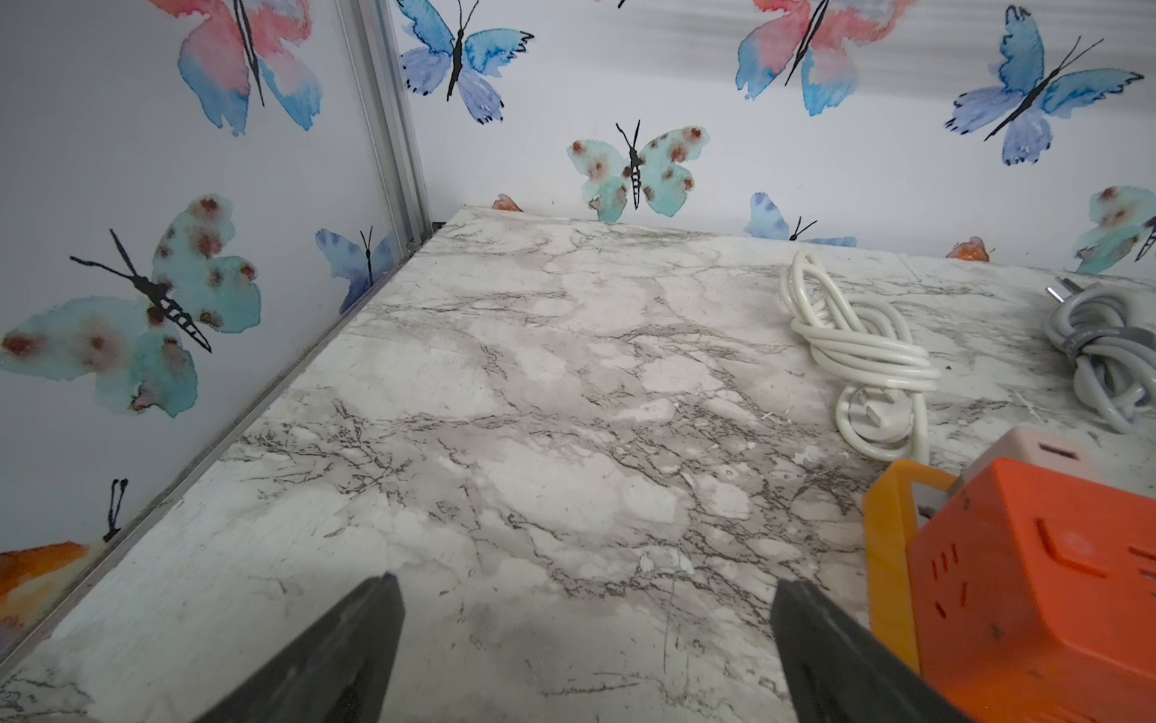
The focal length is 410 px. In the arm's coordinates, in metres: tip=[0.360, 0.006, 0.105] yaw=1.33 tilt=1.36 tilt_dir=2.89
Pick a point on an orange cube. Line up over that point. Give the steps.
Orange cube: pixel (1033, 558)
Spot straight below the gripper: (575, 716)
Error right in the image ≈ 0.128 m
Error up in the image ≈ 0.014 m
Image right, in the arm's axes = (cos(yaw), sin(yaw)) = (cos(1.33), sin(1.33)) = (0.238, 0.971)
Image up, in the arm's axes = (-sin(yaw), cos(yaw)) = (-0.971, 0.238)
Move = error right × image right + error up × image up = 0.128 × (0.238, 0.971) + 0.014 × (-0.971, 0.238) = (0.017, 0.128) m
Target = tip + move = (0.360, 0.006) + (0.017, 0.128) = (0.377, 0.134) m
Distance to move = √(0.017² + 0.128²) = 0.129 m
Lined up already (within 0.02 m)? 0.129 ≥ 0.02, so no
